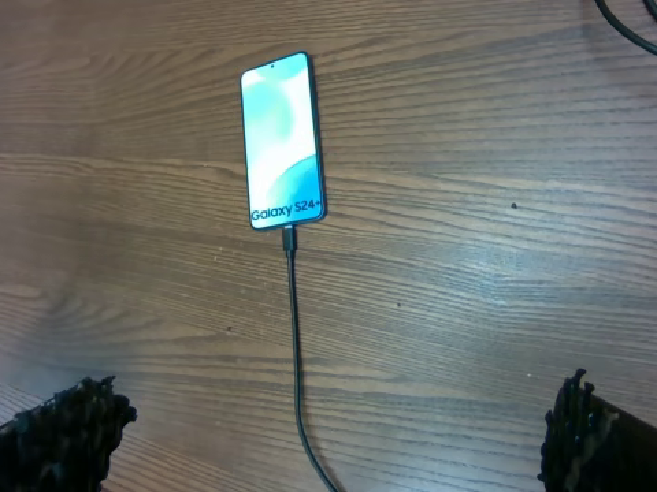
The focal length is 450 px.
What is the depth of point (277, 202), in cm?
40.1
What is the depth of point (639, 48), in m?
0.309
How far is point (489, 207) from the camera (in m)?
0.338
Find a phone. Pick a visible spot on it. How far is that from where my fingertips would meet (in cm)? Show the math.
Where the fingertips would meet: at (337, 406), depth ≈ 9.5 cm
Phone: at (279, 111), depth ≈ 40.9 cm
Ahead = object depth − fingertip depth = 40.9 − 9.5 = 31.4 cm
Right of the fingertips ≈ -5.3 cm
Down from the fingertips ≈ -15.7 cm
Distance = √(ahead² + right² + down²) = √(31.4² + (-5.3)² + (-15.7)²) = 35.5 cm
